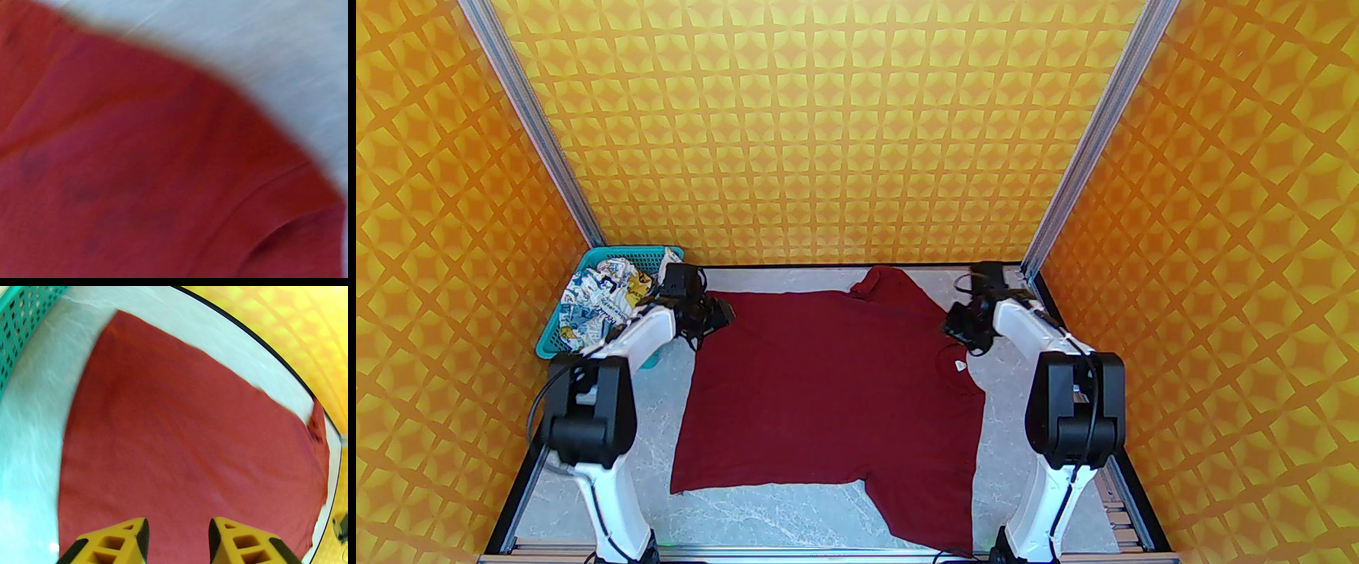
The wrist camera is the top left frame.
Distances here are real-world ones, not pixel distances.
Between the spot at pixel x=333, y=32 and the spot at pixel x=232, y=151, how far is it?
7.8 centimetres

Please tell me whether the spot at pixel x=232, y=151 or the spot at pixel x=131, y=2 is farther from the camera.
The spot at pixel x=131, y=2

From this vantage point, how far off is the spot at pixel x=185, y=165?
16.0 centimetres

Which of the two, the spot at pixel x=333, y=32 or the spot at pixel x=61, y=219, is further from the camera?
The spot at pixel x=61, y=219

